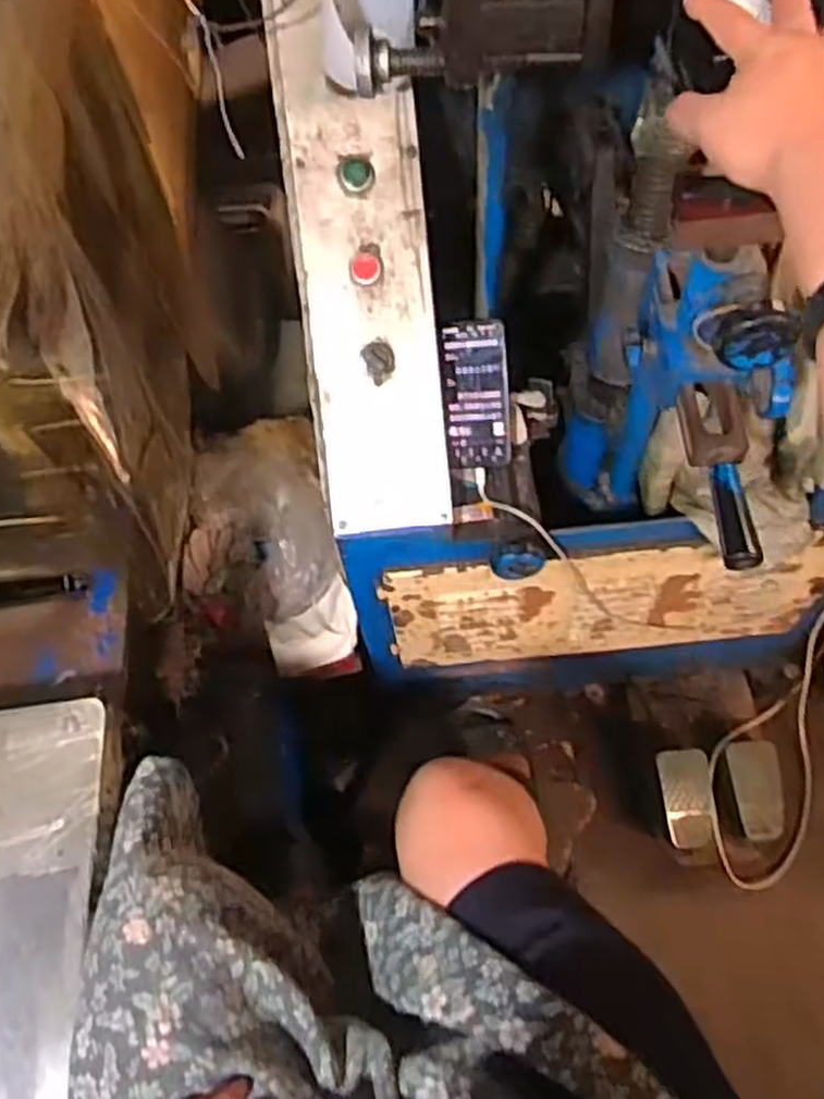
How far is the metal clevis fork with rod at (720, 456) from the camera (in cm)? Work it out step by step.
Edge pixels: (713, 382), (732, 571)
Actual span across the line of sight ≈ 14.0 cm
Apparent span = √((732 − 713)² + (571 − 382)²) = 190 px
Focal length ≈ 860 px
Distance from the camera = focal length × actual span ÷ apparent span = 860 × 14.0 ÷ 190 = 63.4 cm
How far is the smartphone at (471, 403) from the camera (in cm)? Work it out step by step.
Edge pixels: (470, 320), (482, 468)
Actual span across the line of sight ≈ 16.4 cm
Apparent span = √((482 − 470)² + (468 − 320)²) = 148 px
Distance from the camera = focal length × actual span ÷ apparent span = 860 × 16.4 ÷ 148 = 95.3 cm
